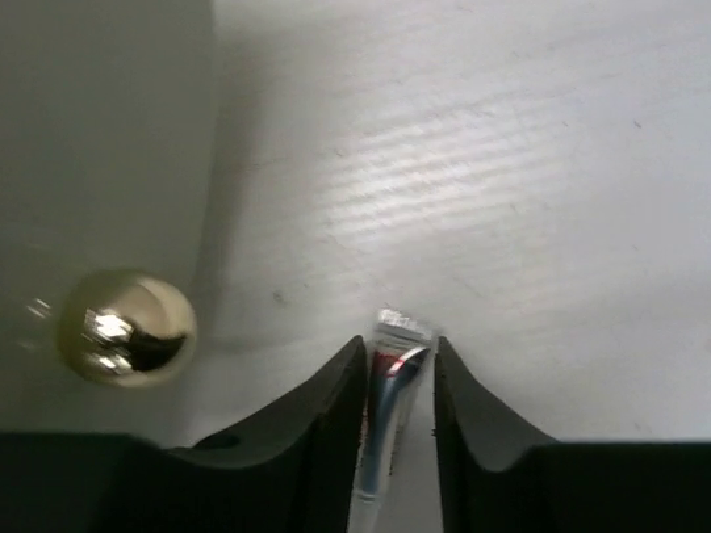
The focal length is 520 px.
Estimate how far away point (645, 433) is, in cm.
14.7
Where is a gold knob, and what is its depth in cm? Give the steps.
Location: (126, 324)
Opposite edges: (113, 384), (141, 273)
Apparent span = sqrt((141 - 113)**2 + (384 - 273)**2) = 114 px
Physical span ~ 2.1 cm
Distance = focal length * physical span / apparent span = 520 * 2.1 / 114 = 9.6 cm
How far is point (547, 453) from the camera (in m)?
0.036
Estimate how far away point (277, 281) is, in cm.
15.3
